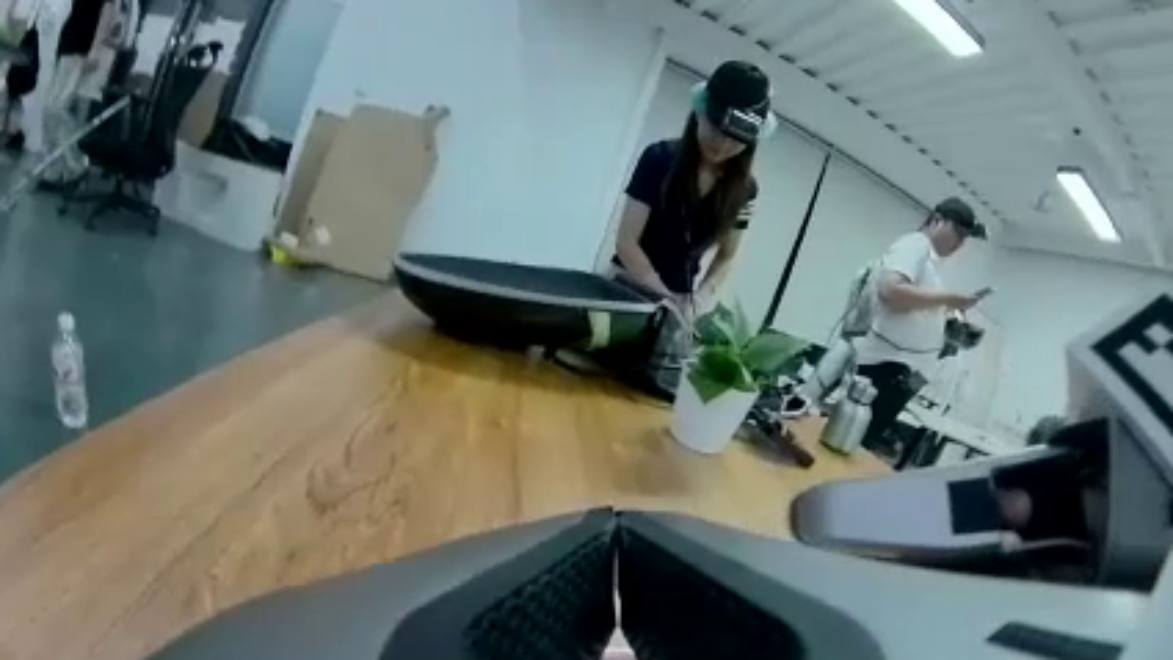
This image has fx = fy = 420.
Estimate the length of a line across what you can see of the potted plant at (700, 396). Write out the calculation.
True size ≈ 17.0 cm
Opposite edges: (673, 432), (752, 333)
Size in the image = √((752 − 673)² + (432 − 333)²) = 127 px
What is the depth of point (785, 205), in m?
3.512
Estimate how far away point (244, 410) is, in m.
0.270
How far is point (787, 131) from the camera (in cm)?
335.7
